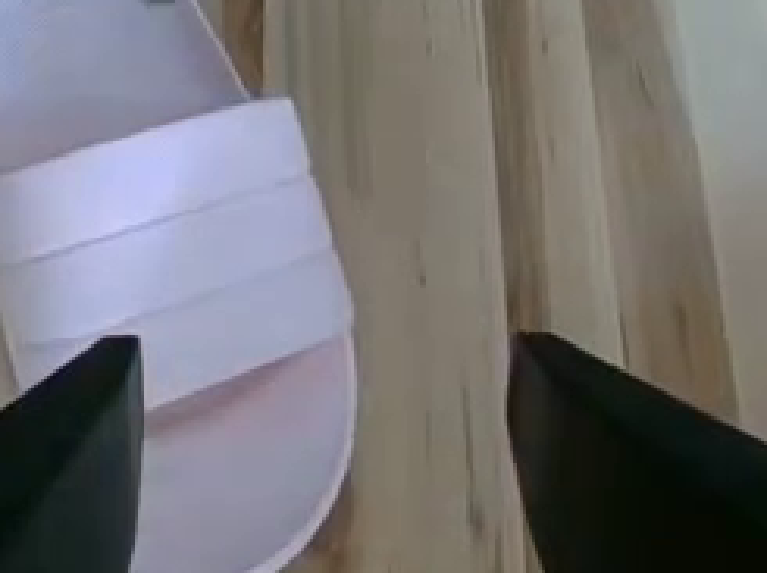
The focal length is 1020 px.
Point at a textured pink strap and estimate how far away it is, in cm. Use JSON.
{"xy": [220, 154], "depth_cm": 27.1}
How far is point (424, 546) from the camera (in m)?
0.312
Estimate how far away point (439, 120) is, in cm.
37.1
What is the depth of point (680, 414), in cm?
8.3
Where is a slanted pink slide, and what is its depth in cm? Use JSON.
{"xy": [145, 189], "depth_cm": 26.2}
